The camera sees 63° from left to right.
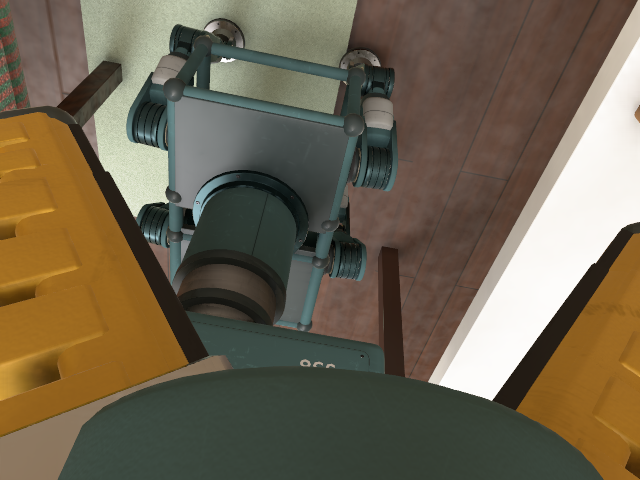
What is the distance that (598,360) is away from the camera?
7.7 centimetres

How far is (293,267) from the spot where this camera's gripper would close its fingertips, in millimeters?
851

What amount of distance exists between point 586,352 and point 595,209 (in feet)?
1.703

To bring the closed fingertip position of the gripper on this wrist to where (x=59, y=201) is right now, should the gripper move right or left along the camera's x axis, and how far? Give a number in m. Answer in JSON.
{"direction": "left", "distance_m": 0.047}

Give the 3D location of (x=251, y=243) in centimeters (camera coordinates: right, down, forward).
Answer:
(-9.6, 0.5, 73.0)

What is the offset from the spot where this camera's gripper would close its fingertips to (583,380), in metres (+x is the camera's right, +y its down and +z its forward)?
(0.031, 0.024, -0.045)

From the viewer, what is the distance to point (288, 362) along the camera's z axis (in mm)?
505

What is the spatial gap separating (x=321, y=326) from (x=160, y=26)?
42.58 inches

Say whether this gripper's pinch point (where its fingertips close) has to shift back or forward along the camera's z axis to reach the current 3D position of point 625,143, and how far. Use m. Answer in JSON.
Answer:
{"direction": "forward", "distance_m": 0.366}

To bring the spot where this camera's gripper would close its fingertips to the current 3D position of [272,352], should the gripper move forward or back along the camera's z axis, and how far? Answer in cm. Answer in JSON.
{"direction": "forward", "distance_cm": 39.2}

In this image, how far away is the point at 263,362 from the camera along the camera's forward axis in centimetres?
50.0

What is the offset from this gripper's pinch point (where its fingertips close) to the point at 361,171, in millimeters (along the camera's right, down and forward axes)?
(64, -112, 763)

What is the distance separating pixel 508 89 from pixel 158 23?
816 millimetres

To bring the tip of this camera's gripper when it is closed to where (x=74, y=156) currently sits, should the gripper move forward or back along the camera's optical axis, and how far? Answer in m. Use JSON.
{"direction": "back", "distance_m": 0.026}

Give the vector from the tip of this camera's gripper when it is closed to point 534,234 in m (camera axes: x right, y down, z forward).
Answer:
(0.225, -0.002, 0.443)

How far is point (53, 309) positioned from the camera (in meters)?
0.066

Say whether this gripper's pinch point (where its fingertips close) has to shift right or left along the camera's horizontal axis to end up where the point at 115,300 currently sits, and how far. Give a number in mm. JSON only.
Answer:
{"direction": "left", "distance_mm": 33}

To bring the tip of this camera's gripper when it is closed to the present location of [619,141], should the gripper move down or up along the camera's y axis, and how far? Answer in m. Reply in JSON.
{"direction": "up", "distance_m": 0.087}

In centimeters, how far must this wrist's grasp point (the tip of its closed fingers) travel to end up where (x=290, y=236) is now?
70.2

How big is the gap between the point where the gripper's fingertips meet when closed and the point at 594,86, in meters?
0.458
